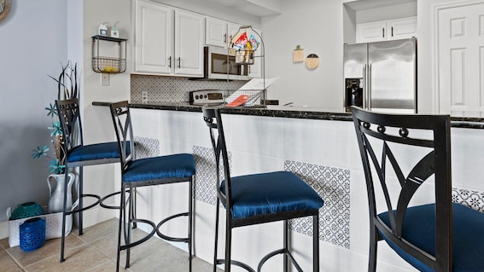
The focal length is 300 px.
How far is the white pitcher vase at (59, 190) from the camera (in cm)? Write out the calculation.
Opposite edges: (60, 174), (60, 212)
Physical span ≈ 32.0 cm
Apparent span = 212 - 174 = 38 px
Depth = focal length × physical span / apparent span = 300 × 32.0 / 38 = 252.6 cm
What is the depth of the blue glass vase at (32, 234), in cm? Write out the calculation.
Opposite edges: (32, 217), (32, 251)
Physical span ≈ 25.2 cm
Apparent span = 251 - 217 = 34 px
Depth = focal length × physical span / apparent span = 300 × 25.2 / 34 = 222.4 cm
